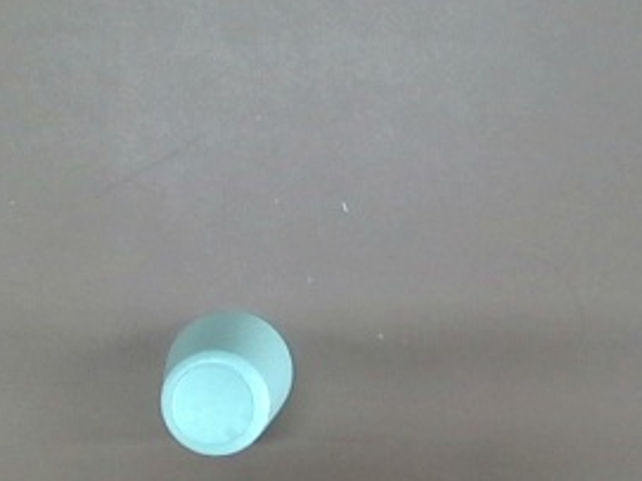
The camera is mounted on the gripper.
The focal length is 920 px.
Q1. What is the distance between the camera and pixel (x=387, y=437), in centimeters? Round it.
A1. Approximately 55 centimeters.

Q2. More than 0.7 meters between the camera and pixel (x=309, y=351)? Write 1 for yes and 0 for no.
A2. 0

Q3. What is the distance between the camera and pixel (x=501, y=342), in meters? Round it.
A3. It's about 0.55 meters away.

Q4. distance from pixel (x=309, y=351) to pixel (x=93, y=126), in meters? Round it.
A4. approx 0.18 meters

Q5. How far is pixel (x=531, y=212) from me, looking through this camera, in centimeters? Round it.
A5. It's about 54 centimeters away.

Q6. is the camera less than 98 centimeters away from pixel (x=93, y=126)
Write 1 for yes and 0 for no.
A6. 1

